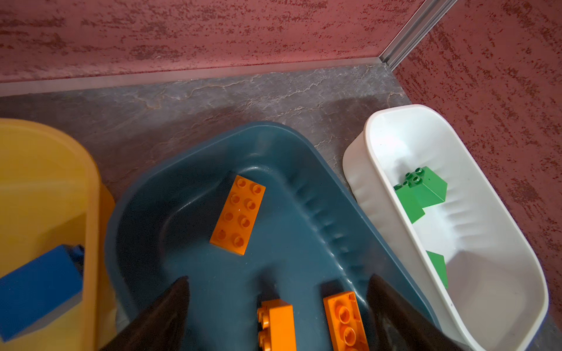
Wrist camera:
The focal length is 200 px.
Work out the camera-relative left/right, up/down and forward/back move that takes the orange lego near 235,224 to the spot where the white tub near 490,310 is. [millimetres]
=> 276 mm to the right, 99 mm down, 43 mm forward
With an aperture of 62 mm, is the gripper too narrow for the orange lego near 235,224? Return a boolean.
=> False
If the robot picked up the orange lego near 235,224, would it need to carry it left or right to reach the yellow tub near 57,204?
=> Left
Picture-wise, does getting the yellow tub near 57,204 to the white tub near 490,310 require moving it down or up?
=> Down
